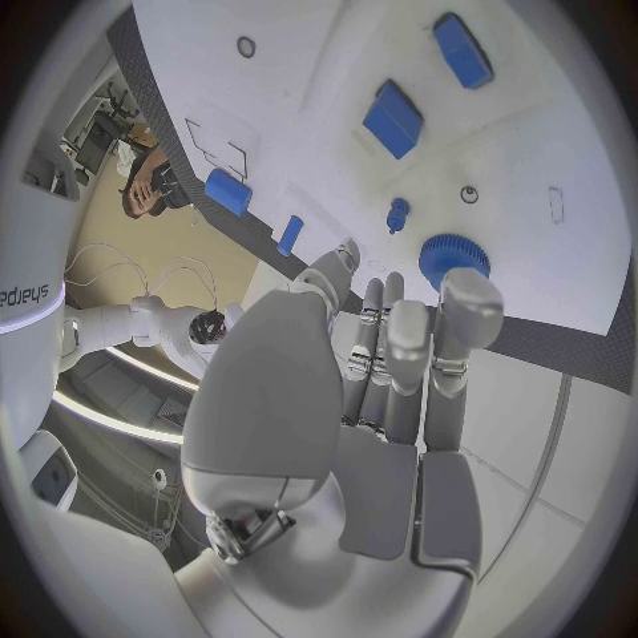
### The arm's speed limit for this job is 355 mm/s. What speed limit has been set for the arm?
The arm's speed limit is 355 mm/s.

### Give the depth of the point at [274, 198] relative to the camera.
20.1 cm

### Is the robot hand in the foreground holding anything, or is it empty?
It is empty.

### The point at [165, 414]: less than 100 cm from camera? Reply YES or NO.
NO

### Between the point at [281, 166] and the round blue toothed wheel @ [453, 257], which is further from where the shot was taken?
The point at [281, 166]

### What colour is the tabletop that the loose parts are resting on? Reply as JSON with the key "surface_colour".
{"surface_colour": "white"}

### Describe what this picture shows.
A grey robotic hand reaches toward a table with several blue parts on it, including a toothed gear and some blocks, while a person is visible in the background.

